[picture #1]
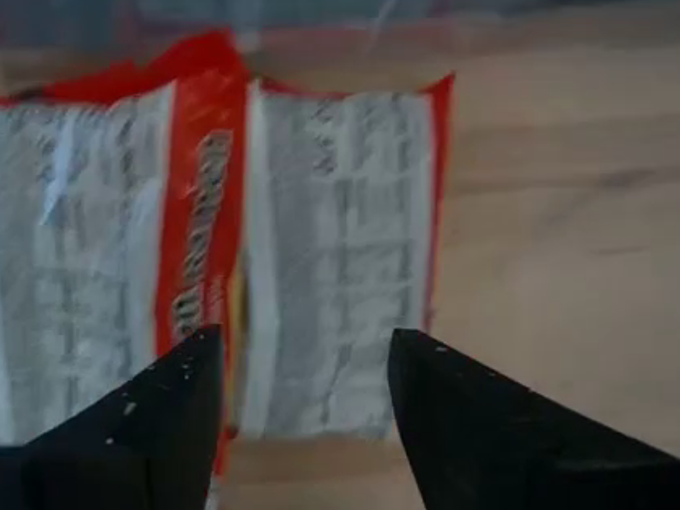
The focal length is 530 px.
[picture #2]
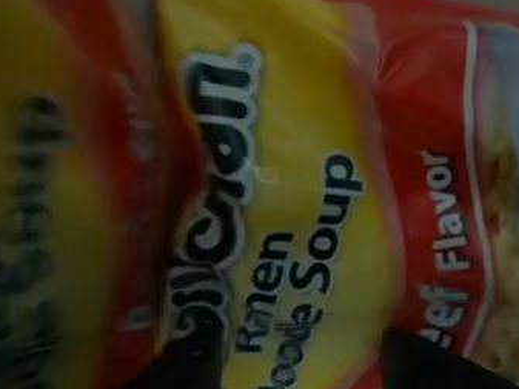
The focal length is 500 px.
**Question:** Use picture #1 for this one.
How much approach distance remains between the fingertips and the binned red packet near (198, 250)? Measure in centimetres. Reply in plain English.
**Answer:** Estimated 4.5cm.

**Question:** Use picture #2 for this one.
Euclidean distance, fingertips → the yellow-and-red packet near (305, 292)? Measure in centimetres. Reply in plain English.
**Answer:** Something like 1.5cm.

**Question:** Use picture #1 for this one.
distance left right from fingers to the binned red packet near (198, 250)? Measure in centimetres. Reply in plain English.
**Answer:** About 3.0cm left.

